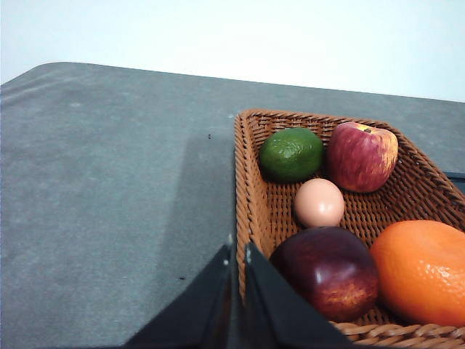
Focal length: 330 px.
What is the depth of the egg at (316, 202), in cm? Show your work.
True span: about 4.4 cm
Endpoints: (294, 202), (344, 202)
Span in the image = 344 - 294 = 50 px
Depth = focal length * true span / span in the image = 330 * 4.4 / 50 = 29.0 cm
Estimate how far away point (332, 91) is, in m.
0.723
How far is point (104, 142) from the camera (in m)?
0.423
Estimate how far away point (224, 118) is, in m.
0.535
